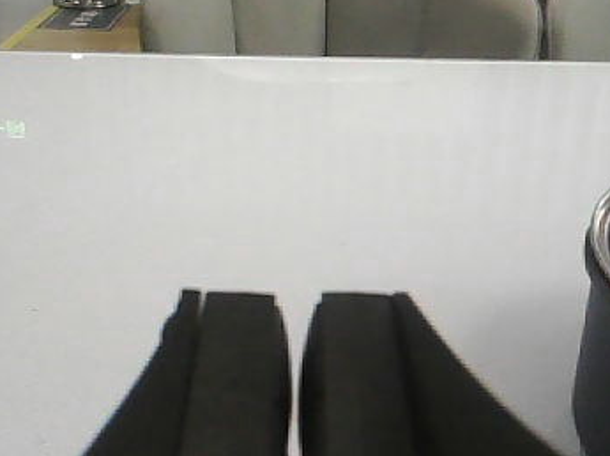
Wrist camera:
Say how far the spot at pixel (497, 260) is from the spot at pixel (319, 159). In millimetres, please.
180 mm

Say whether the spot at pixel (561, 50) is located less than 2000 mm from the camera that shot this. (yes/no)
Yes

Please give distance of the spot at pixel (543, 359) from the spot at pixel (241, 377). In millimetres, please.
357 mm

